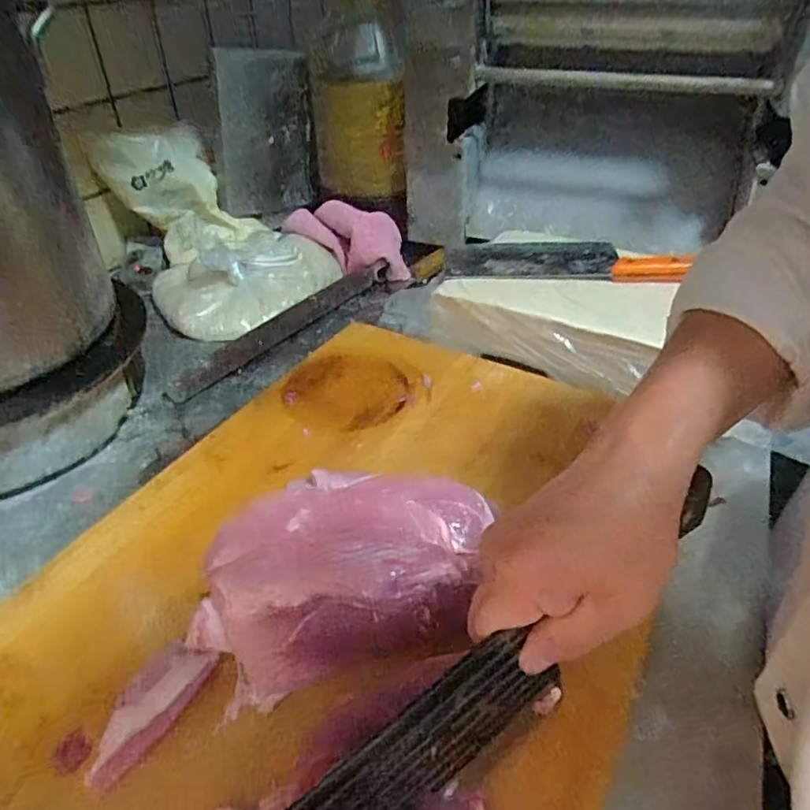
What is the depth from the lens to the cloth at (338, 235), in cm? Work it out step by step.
Opposite edges: (281, 226), (403, 259)
Actual span parallel to the image plane ≈ 16.5 cm
Apparent span = √((403 - 281)² + (259 - 226)²) = 126 px
Focal length ≈ 580 px
Distance = focal length × actual span / apparent span = 580 × 16.5 / 126 = 76.0 cm
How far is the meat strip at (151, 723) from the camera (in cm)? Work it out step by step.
Opposite edges: (193, 649), (89, 786)
Actual span parallel to the image plane ≈ 9.3 cm
Apparent span = √((193 - 89)² + (786 - 649)²) = 172 px
Distance = focal length × actual span / apparent span = 580 × 9.3 / 172 = 31.4 cm
